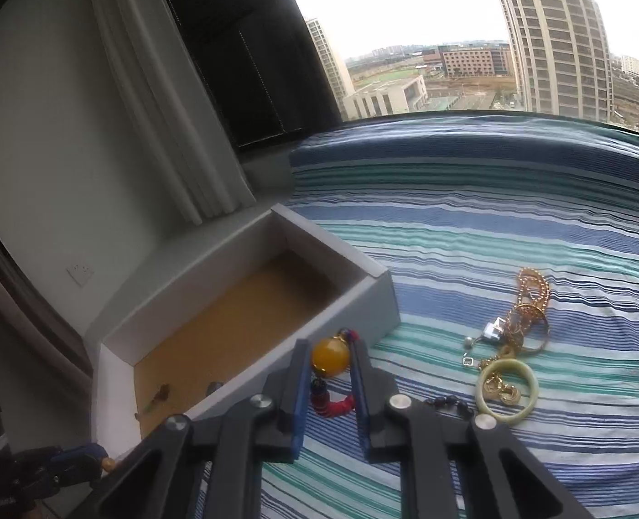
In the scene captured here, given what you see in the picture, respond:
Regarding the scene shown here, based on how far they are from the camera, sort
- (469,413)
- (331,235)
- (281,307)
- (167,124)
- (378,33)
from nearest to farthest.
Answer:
1. (469,413)
2. (331,235)
3. (281,307)
4. (378,33)
5. (167,124)

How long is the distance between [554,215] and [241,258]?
620 millimetres

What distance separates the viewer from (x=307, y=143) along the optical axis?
29.60 inches

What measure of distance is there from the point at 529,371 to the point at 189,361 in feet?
1.695

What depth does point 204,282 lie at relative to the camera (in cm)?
51.9

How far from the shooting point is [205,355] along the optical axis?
0.440 metres

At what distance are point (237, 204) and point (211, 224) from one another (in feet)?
0.367

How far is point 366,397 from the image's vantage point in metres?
0.079

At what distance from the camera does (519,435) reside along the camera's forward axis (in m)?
0.193

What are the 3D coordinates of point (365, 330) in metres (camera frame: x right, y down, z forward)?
(0.056, 0.087, 0.332)

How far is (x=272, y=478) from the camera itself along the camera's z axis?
9.97 inches

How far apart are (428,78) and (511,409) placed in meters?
0.733

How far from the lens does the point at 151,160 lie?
0.802m

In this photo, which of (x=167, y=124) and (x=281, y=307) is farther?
(x=167, y=124)

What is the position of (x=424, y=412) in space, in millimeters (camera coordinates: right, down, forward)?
(31, 45, 69)

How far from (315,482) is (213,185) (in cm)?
82.0

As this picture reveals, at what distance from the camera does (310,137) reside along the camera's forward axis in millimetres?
785

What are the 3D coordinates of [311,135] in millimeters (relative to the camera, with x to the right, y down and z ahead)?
(-27, -380, 802)

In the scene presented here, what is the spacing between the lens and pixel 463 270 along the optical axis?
0.387m

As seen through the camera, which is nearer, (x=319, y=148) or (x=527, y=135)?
(x=527, y=135)

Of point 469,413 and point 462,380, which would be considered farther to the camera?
point 462,380

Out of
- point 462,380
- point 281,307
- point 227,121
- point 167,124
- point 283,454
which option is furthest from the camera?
point 227,121

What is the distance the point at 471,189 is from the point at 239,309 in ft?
1.751
